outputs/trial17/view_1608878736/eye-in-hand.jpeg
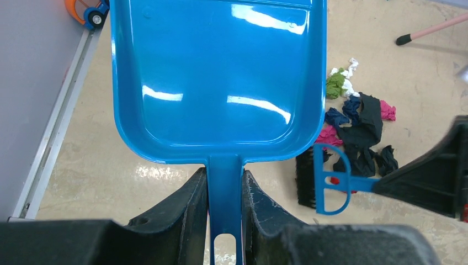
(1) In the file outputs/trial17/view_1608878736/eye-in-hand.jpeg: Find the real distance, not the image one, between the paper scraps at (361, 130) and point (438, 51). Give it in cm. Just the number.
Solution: 31.5
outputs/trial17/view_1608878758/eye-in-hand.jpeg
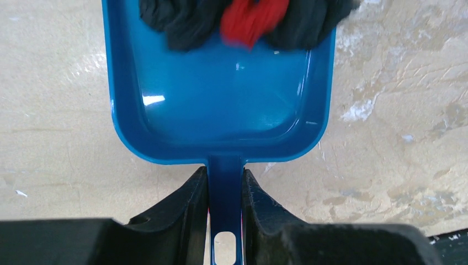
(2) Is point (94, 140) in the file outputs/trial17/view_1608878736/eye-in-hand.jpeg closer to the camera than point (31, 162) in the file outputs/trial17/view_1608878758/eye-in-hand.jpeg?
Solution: no
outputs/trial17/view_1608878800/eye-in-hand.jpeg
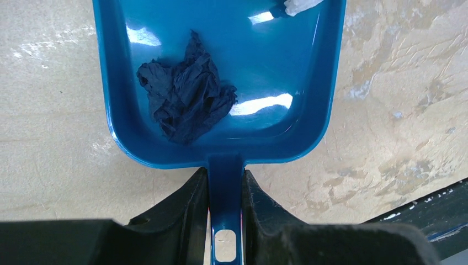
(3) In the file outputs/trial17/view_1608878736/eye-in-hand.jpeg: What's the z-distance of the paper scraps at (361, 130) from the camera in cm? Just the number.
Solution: 44.5
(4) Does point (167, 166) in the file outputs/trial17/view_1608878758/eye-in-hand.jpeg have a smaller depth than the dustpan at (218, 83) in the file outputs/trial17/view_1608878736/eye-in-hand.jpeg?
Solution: no
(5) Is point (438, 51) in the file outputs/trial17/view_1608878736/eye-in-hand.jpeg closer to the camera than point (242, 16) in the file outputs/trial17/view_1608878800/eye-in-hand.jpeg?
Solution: no
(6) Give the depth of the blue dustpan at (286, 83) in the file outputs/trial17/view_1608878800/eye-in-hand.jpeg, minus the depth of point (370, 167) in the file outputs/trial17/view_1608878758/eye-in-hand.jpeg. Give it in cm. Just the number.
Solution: -3.9
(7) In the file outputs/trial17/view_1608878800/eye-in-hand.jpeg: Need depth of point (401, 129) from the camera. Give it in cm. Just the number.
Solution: 19.5
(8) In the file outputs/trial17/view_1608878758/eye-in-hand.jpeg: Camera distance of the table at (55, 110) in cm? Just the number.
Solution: 15.6
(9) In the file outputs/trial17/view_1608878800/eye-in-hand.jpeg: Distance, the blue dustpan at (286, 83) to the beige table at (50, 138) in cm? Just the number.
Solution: 14.0
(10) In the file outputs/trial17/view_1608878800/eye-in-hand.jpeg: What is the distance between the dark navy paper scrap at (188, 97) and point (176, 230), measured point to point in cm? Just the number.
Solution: 7.8
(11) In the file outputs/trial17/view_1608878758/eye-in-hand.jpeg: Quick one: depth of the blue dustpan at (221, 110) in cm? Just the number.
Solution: 15.0
